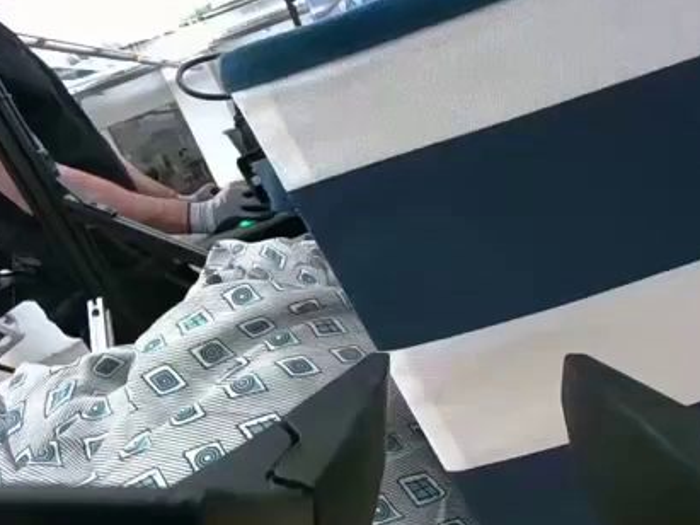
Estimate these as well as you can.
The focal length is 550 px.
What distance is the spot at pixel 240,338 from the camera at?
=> Approximately 0.327 meters
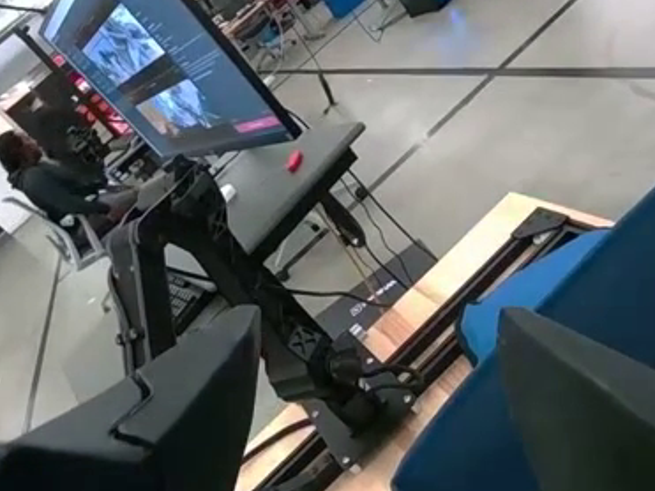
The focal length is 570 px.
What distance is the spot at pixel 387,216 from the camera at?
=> Approximately 2.929 meters
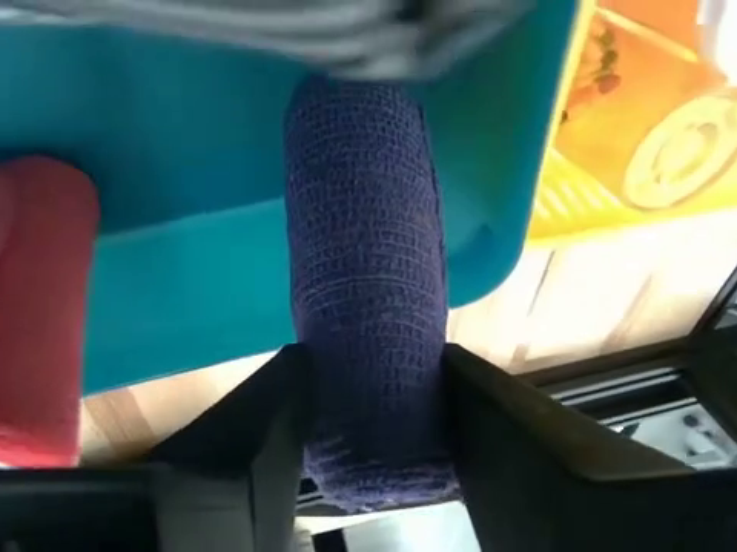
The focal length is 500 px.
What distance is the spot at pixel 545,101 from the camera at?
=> Approximately 0.124 meters
